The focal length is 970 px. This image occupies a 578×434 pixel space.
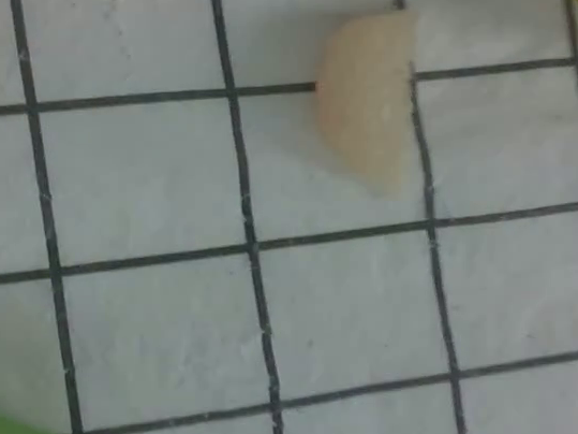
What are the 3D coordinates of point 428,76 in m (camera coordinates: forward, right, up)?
(0.261, 0.037, 0.037)

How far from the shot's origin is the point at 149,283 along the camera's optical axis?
0.240 metres

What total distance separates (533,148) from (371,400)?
0.268ft

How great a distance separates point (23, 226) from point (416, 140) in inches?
4.08

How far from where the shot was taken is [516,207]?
26.4 cm

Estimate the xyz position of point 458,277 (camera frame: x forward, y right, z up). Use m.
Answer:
(0.258, 0.045, -0.016)

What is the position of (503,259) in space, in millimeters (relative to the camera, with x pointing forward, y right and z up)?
(262, 58, -11)

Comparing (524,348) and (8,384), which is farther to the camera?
(524,348)

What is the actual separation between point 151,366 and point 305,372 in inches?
1.55

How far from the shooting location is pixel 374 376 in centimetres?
25.1

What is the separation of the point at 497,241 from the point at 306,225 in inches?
2.09

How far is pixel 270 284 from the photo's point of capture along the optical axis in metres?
0.247

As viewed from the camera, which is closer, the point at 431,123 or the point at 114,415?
the point at 114,415

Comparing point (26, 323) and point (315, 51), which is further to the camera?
point (315, 51)

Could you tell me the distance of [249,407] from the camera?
0.799ft

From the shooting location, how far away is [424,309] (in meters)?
0.256

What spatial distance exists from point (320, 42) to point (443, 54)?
0.112 ft

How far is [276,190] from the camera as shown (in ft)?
0.817

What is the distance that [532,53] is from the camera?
0.268 metres

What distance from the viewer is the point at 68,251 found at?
0.236 m

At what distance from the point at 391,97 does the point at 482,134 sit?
2.7 cm
